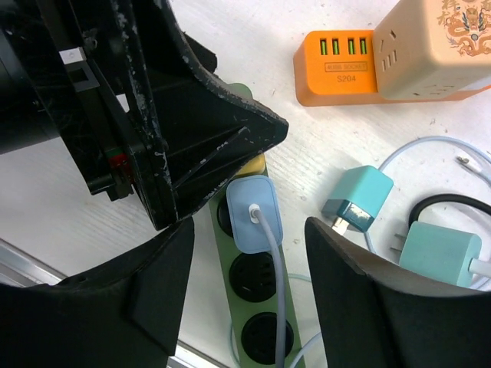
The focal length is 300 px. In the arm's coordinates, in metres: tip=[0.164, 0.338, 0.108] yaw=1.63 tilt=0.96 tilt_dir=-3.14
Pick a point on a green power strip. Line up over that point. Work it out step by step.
Green power strip: pixel (242, 310)
Spot straight below the gripper: (241, 220)
Gap right in the image ≈ 0.001 m
Gap up in the image ≈ -0.063 m
Image right, in the arm's axes = (cos(yaw), sin(yaw)) = (cos(1.63), sin(1.63)) = (-0.059, 0.998)
Image up, in the arm's axes = (-sin(yaw), cos(yaw)) = (-0.998, -0.059)
Move = gap right × image right + gap up × image up = 0.001 × (-0.059, 0.998) + (-0.063) × (-0.998, -0.059) = (0.063, 0.005) m
Target = tip + move = (0.164, 0.338) + (0.063, 0.005) = (0.227, 0.343) m
Distance to move = √(0.063² + 0.005²) = 0.063 m
Lined up before moving (within 0.02 m)? 0.063 ≥ 0.02, so no
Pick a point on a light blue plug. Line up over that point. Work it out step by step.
Light blue plug: pixel (439, 253)
Spot straight below the gripper: (241, 220)
Gap right in the image ≈ 0.142 m
Gap up in the image ≈ -0.022 m
Image right, in the arm's axes = (cos(yaw), sin(yaw)) = (cos(1.63), sin(1.63)) = (-0.059, 0.998)
Image up, in the arm's axes = (-sin(yaw), cos(yaw)) = (-0.998, -0.059)
Move = gap right × image right + gap up × image up = 0.142 × (-0.059, 0.998) + (-0.022) × (-0.998, -0.059) = (0.014, 0.143) m
Target = tip + move = (0.164, 0.338) + (0.014, 0.143) = (0.178, 0.481) m
Distance to move = √(0.014² + 0.143²) = 0.144 m
Lined up before moving (within 0.02 m)? 0.144 ≥ 0.02, so no
